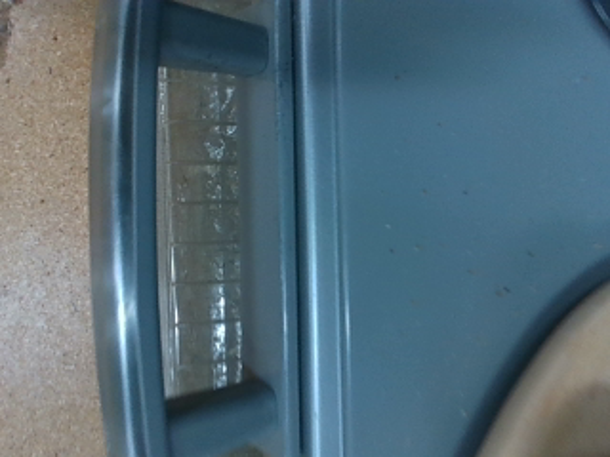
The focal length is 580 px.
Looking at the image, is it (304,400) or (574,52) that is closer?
(304,400)

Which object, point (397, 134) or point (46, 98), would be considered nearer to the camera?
point (397, 134)

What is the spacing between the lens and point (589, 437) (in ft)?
0.559

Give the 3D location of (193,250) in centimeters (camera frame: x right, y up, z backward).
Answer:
(-6.3, -1.3, -30.3)

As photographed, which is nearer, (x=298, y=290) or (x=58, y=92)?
(x=298, y=290)

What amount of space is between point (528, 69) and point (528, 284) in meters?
0.068

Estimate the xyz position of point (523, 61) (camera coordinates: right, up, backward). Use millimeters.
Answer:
(66, 52, -184)

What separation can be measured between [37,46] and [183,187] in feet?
0.488

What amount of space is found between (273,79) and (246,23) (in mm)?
17

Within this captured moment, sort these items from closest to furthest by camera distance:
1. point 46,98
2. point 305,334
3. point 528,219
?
point 305,334 → point 528,219 → point 46,98

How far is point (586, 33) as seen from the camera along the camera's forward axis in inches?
7.57

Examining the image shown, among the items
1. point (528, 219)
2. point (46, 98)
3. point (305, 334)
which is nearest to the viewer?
point (305, 334)

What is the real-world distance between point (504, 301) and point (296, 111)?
8.7cm

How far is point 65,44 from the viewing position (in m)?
0.365

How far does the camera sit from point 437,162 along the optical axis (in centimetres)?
17.5

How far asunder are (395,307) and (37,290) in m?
0.276

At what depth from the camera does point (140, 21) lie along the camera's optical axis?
0.138 meters

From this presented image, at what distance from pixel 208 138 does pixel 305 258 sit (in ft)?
0.517

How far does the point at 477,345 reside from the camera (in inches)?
7.04

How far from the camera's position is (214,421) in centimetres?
15.3

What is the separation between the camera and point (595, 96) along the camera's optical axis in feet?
0.637

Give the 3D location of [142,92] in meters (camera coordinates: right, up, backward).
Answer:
(-0.040, 0.031, -0.138)

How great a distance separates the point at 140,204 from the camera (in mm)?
138
